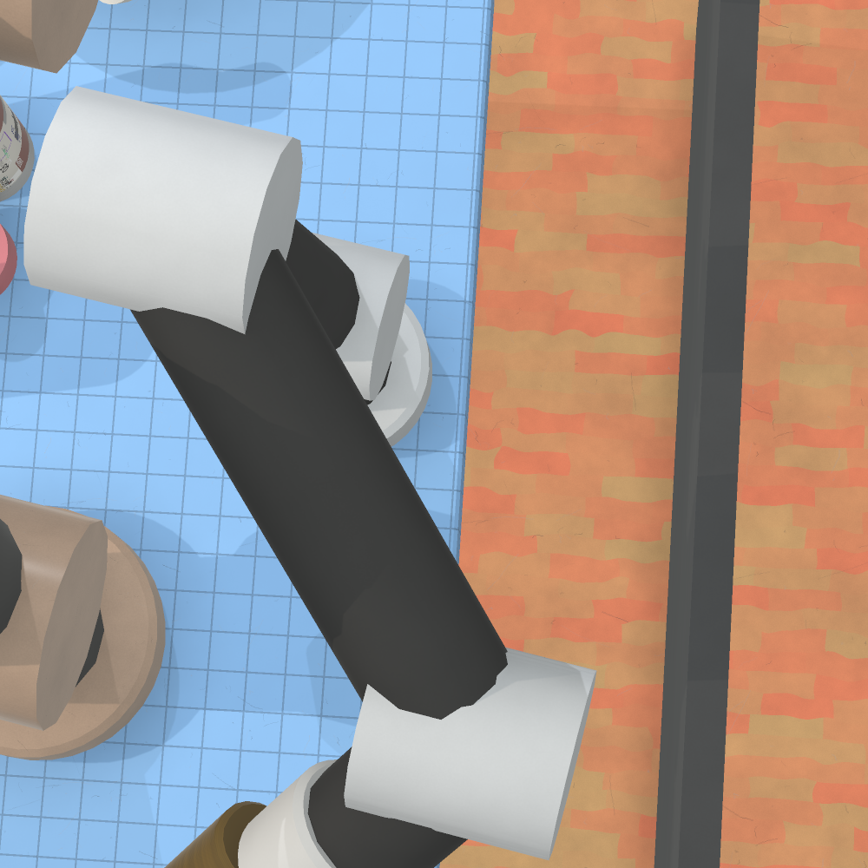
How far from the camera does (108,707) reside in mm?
1446

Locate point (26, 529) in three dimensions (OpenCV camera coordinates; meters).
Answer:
(-0.188, 0.044, 1.271)

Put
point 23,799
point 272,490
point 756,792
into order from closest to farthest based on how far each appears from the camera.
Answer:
point 272,490
point 23,799
point 756,792

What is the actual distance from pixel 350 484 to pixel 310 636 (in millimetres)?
502

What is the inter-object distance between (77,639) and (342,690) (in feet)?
0.67

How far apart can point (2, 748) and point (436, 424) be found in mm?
289

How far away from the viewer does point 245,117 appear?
1.53 m

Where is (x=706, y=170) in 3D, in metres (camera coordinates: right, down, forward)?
(0.153, -0.147, 1.538)

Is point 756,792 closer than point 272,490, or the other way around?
point 272,490

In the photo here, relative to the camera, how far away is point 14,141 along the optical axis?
1.49m

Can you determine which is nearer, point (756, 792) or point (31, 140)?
point (31, 140)

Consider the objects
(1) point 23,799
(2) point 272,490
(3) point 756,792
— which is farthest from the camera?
(3) point 756,792

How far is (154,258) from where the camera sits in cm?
94.7

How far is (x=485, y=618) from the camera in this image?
1.03 metres

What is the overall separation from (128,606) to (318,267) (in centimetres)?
35.0

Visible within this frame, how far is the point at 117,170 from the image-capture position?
947mm

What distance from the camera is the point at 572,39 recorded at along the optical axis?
2.50 metres

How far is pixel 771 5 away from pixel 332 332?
132.6 cm

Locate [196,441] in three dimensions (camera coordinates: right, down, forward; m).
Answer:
(-0.130, 0.004, 1.504)

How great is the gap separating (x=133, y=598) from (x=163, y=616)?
0.102ft

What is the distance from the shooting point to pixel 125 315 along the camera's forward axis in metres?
1.52

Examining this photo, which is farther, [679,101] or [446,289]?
[679,101]

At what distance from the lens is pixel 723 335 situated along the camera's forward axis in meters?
1.37
